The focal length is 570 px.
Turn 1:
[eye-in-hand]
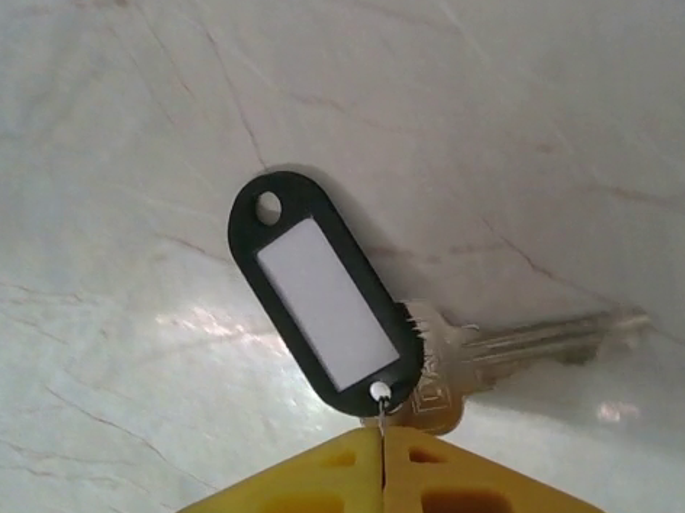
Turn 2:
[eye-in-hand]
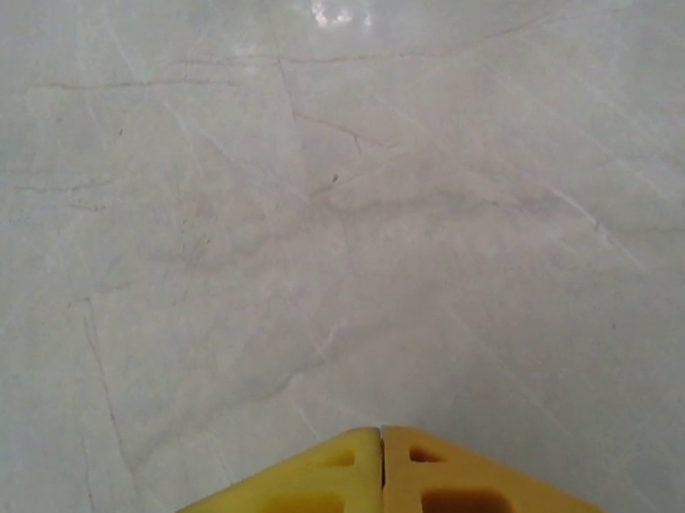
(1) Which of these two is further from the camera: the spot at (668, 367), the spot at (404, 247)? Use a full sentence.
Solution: Between the spot at (668, 367) and the spot at (404, 247), the object deeper in the scene is the spot at (404, 247).
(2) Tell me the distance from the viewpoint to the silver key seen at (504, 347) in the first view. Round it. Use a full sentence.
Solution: In camera coordinates, the silver key seen at (504, 347) in the first view has a depth of 4 inches.
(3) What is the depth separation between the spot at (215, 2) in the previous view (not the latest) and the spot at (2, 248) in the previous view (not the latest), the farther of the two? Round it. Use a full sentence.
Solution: The front-to-back separation from the spot at (215, 2) in the previous view (not the latest) back to the spot at (2, 248) in the previous view (not the latest) is 1 inch.
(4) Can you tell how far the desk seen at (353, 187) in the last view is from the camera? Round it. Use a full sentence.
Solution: Along the camera's viewing axis, the desk seen at (353, 187) in the last view is 5 inches out.
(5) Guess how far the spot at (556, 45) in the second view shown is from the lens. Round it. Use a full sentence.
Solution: The spot at (556, 45) in the second view shown is at a depth of 5 inches.
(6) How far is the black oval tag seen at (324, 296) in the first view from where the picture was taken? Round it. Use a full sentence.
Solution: The black oval tag seen at (324, 296) in the first view sits 4 inches from the camera.
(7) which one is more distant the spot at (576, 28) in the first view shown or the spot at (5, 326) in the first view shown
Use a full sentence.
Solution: Depth comparison of the spot at (576, 28) in the first view shown and the spot at (5, 326) in the first view shown: the farther is the spot at (5, 326) in the first view shown.
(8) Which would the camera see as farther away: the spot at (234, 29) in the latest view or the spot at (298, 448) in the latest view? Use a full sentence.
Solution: Comparing the spot at (234, 29) in the latest view with the spot at (298, 448) in the latest view, the object at greater depth is the spot at (234, 29) in the latest view.
